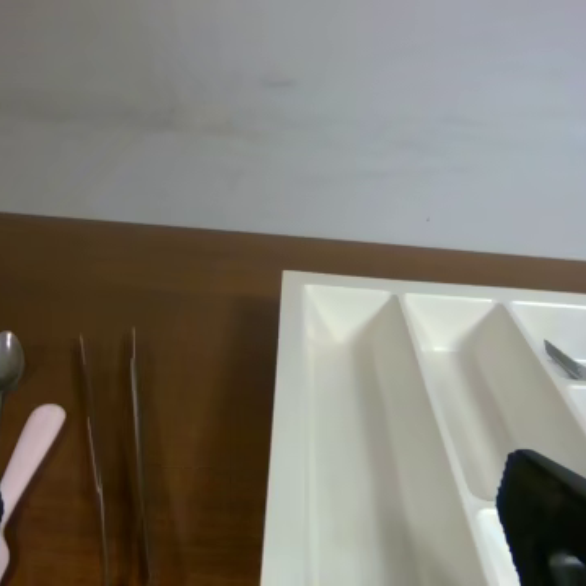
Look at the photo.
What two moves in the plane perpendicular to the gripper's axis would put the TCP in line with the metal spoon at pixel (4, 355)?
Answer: 177 mm to the left and 131 mm down
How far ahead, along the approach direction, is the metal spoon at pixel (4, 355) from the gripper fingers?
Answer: 244 mm
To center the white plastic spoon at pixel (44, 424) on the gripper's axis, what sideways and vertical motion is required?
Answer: 133 mm to the left and 149 mm down
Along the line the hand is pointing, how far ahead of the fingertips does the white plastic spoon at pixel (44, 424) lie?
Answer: 192 mm
